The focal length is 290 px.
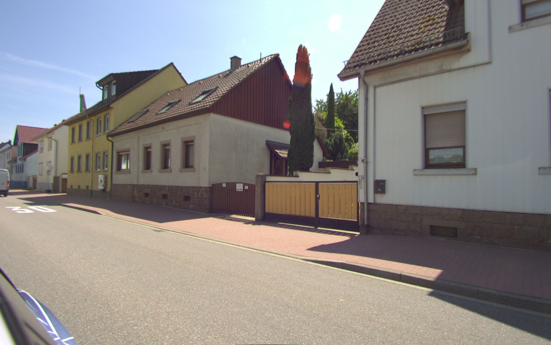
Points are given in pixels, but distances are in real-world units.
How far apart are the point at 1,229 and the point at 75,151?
21.1 m

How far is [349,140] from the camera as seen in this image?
31.7 metres

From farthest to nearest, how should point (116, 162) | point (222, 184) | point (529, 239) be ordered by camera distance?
point (116, 162) > point (222, 184) > point (529, 239)

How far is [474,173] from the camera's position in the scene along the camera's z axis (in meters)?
6.54

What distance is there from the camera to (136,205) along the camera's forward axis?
16.5m

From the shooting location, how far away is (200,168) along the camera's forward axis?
13416 millimetres

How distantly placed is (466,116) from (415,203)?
231 cm

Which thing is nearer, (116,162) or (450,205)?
(450,205)

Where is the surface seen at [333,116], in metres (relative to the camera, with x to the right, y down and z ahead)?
(6.16, -5.31, 28.20)

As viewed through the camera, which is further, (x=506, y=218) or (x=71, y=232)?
(x=71, y=232)

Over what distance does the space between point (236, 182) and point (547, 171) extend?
1124 centimetres

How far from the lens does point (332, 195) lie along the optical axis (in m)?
9.00

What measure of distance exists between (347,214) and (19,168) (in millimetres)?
56616

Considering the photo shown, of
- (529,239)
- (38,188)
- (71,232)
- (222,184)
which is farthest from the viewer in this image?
(38,188)

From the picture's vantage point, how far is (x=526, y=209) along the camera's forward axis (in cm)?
593

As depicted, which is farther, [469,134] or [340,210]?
[340,210]

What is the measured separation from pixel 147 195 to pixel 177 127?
508 centimetres

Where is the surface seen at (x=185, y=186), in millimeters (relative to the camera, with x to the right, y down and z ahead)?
(-4302, 727, 14305)

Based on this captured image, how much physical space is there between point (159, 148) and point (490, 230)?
1517cm

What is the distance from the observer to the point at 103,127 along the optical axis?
22.2 meters

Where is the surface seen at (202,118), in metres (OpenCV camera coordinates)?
(-3.23, -2.44, 13.46)

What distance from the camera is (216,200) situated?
42.1 feet

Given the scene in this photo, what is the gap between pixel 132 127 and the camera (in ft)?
59.9
